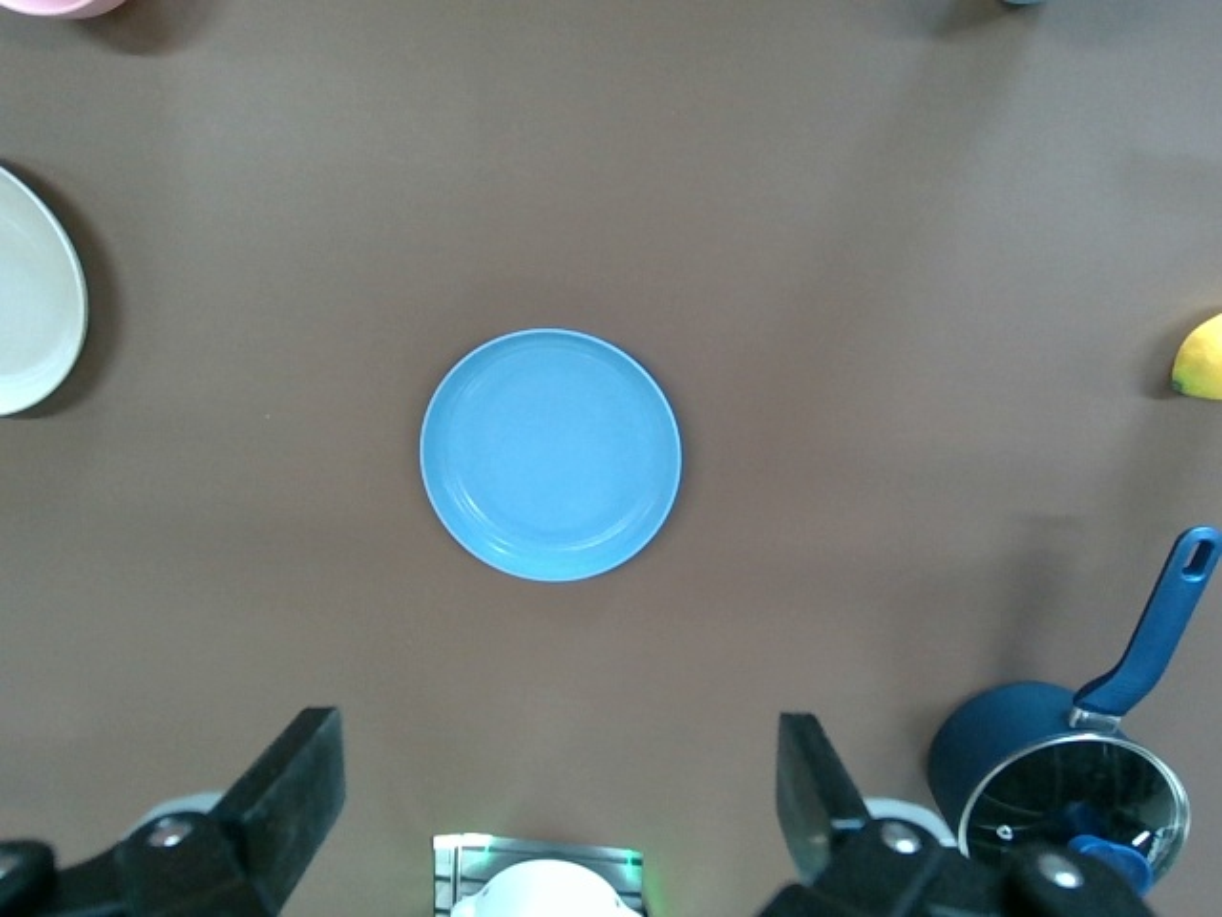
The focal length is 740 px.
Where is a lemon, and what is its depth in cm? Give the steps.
Position in the image: (1186, 383)
Opposite edges: (1196, 329), (1196, 396)
Size in pixels = 396 - 329 = 67 px
Actual size ≈ 4.9 cm
Depth = focal length * actual size / size in pixels = 740 * 4.9 / 67 = 54.1 cm
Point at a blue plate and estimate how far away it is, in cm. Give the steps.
Position in the image: (548, 438)
Opposite edges: (421, 454), (680, 454)
Size in pixels = 680 - 421 = 259 px
Actual size ≈ 20.1 cm
Depth = focal length * actual size / size in pixels = 740 * 20.1 / 259 = 57.4 cm
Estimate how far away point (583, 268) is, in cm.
54.8
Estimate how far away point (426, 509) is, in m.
0.600
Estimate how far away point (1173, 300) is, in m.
0.539
